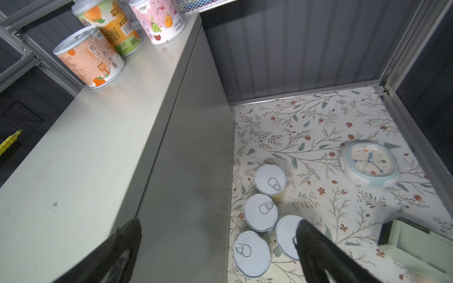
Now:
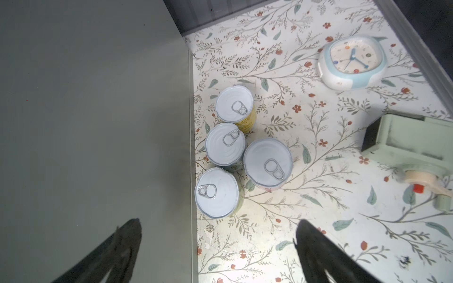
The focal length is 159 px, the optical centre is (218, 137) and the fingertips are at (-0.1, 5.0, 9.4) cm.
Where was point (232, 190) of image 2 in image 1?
[264, 255]
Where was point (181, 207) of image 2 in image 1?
[215, 255]
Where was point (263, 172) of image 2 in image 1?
[291, 245]
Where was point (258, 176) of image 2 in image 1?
[286, 247]
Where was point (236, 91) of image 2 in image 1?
[272, 169]
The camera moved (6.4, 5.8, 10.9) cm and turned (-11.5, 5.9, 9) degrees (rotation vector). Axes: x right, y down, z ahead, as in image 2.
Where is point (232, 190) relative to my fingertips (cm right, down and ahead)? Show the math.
Match in image 1: (264, 255)
Lens distortion: small
Without the rotation = (264, 255) rotated by (11.5, -5.9, -9) degrees = (256, 203)
Parallax in x = 256 − 232 = 24 px
Pixels from centre = 256 − 218 = 38 px
Depth = (focal length × move right − pixels from centre × move ahead) / parallax = (159 × 6.4 − 38 × 10.9) / 24 = (1017.6 − 414.2) / 24 = 603.4 / 24 = 25.1 cm
Right of the camera ≈ 2.2 cm
Down from the camera ≈ 7.9 cm
From the fingertips = (right, down, depth) − fingertips = (2.2, 7.9, 25.1) − (-0.1, 5.0, 9.4) = (2.3, 2.9, 15.7) cm
Between the fingers? no
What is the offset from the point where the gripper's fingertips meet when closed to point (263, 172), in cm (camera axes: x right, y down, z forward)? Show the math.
Match in image 1: (291, 245)
Lens distortion: small, but non-square pixels can throw off triangulation
Estimated depth ≈ 24.7 cm
Right of the camera ≈ 7.0 cm
Down from the camera ≈ 5.1 cm
From the fingertips = (right, down, depth) − fingertips = (7.0, 5.1, 24.7) − (-0.1, 5.0, 9.4) = (7.1, 0.1, 15.3) cm
Between the fingers? no
